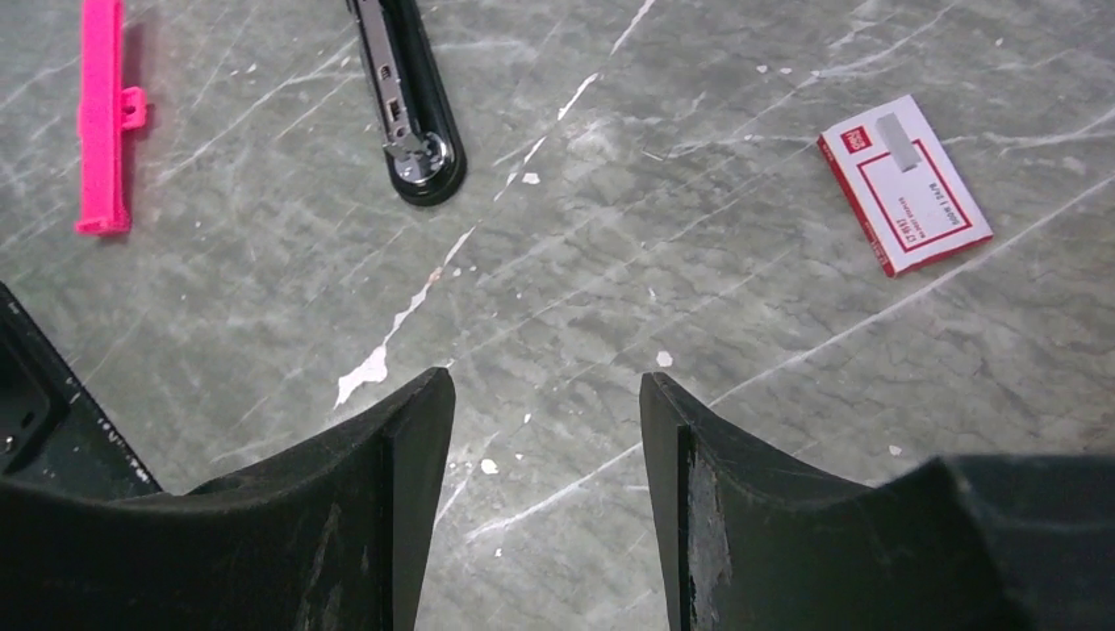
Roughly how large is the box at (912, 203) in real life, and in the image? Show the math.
Physical span ≈ 6.9 cm
Opposite edges: (866, 112), (941, 258)
Span in the image = √((941 − 866)² + (258 − 112)²) = 164 px
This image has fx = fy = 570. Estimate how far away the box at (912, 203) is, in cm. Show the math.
Depth = focal length × physical span / span in the image = 570 × 6.9 / 164 = 24.0 cm
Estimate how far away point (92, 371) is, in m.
0.336
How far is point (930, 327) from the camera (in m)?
0.230
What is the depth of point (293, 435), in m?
0.293
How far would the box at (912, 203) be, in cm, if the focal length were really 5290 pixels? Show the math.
Depth = focal length × physical span / span in the image = 5290 × 6.9 / 164 = 222.6 cm
